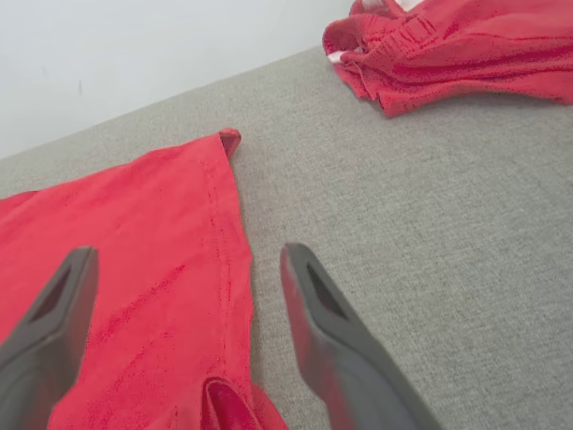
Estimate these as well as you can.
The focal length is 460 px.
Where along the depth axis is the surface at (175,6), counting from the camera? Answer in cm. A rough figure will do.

57

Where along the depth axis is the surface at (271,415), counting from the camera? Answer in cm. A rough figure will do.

16

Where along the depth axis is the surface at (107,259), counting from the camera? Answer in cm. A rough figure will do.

24

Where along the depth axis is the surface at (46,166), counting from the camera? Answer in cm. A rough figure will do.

37

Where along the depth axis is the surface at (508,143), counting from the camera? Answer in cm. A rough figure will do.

27

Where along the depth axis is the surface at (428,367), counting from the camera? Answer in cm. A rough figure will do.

18

